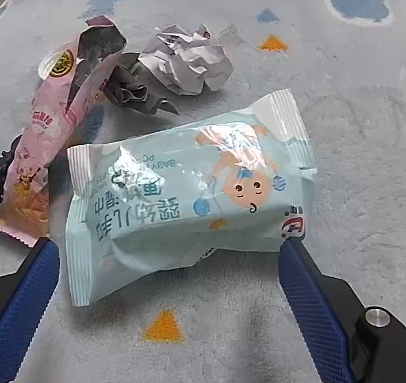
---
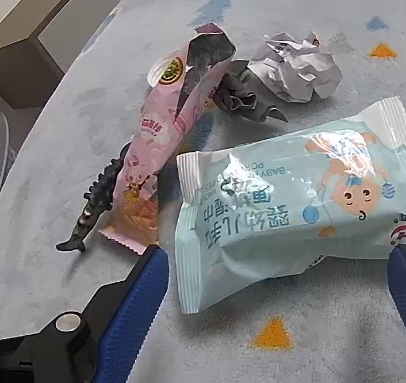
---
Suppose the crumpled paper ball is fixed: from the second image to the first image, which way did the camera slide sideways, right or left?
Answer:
Right
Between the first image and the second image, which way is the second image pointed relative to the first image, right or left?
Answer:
Left
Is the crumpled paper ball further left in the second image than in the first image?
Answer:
No
